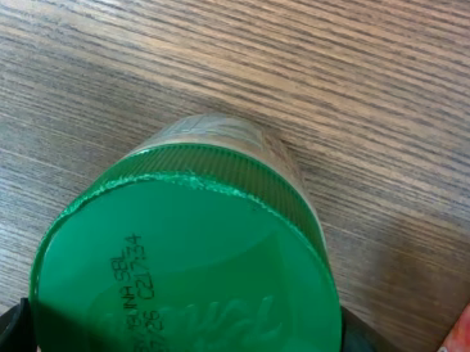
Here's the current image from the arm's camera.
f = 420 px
Operator: In the wrist cam view, is the jar up or down from where the gripper points, and by how much?
Robot: Looks like 0.7 in up.
Operator: Per the end effector's camera, does it need to go up or down to point at the round green lid?
Robot: Up, toward the round green lid.
